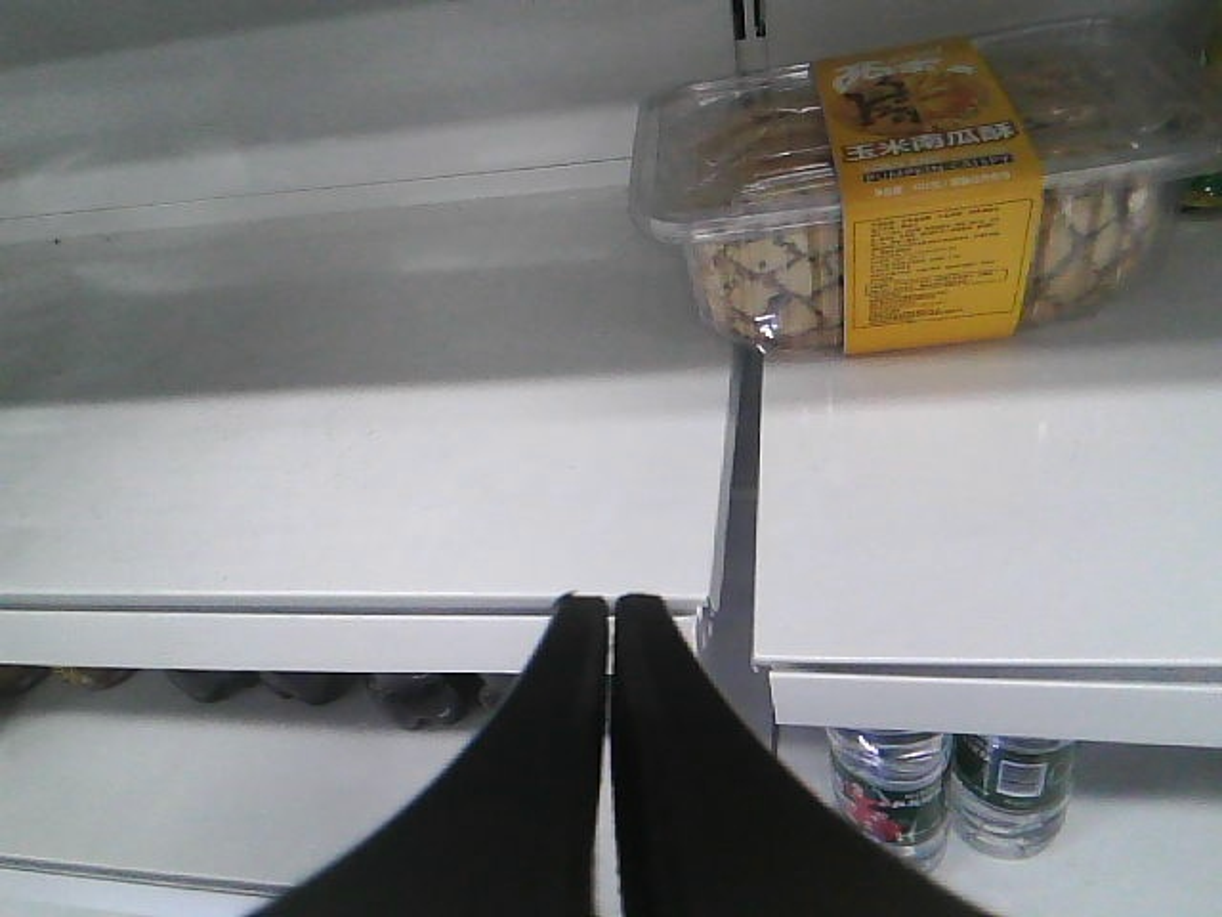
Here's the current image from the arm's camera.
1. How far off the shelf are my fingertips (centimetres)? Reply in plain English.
The tool tip's height over the shelf is 16.6cm.
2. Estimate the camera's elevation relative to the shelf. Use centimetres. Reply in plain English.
The camera is 26.5cm above the shelf.
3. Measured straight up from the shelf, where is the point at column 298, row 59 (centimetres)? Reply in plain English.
Relative to the shelf, the height of the point at column 298, row 59 is 9.9cm.
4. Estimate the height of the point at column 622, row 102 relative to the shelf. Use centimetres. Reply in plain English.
Measured up from the shelf, the point at column 622, row 102 is at 4.4cm.
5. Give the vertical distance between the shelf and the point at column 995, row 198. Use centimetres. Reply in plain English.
The point at column 995, row 198 is 7.5cm above the shelf.
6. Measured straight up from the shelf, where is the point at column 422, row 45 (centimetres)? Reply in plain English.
Relative to the shelf, the height of the point at column 422, row 45 is 9.6cm.
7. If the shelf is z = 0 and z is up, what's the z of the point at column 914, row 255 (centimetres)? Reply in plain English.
Relative to the shelf, the height of the point at column 914, row 255 is 5.3cm.
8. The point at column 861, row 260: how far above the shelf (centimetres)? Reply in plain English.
Measured up from the shelf, the point at column 861, row 260 is at 5.4cm.
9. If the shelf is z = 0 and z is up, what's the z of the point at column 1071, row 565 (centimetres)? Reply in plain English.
Relative to the shelf, the height of the point at column 1071, row 565 is 0.0cm.
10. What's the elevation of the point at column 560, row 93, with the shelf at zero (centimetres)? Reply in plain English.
Relative to the shelf, the height of the point at column 560, row 93 is 5.5cm.
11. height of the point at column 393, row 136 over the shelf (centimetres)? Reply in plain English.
Relative to the shelf, the height of the point at column 393, row 136 is 4.2cm.
